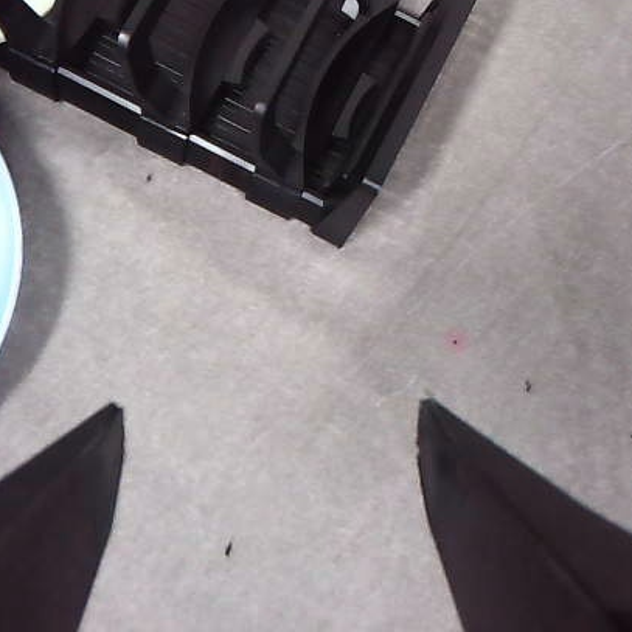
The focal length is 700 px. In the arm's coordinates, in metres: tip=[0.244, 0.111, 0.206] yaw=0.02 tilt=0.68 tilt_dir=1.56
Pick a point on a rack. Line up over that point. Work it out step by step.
Rack: pixel (300, 103)
Spot straight below the gripper: (256, 458)
Offset right in the image: about 0.016 m
Offset up in the image: about 0.156 m
Image right, in the arm's axes = (cos(yaw), sin(yaw)) = (cos(0.02), sin(0.02)) = (1.000, 0.020)
Image up, in the arm's axes = (-sin(yaw), cos(yaw)) = (-0.020, 1.000)
Move = offset right * image right + offset up * image up = 0.016 * (1.000, 0.020) + 0.156 * (-0.020, 1.000) = (0.013, 0.156) m
Target = tip + move = (0.244, 0.111) + (0.013, 0.156) = (0.257, 0.267) m
Length of the move = sqrt(0.013^2 + 0.156^2) = 0.157 m
Lined up to begin with (within 0.02 m)? 0.157 >= 0.02, so no
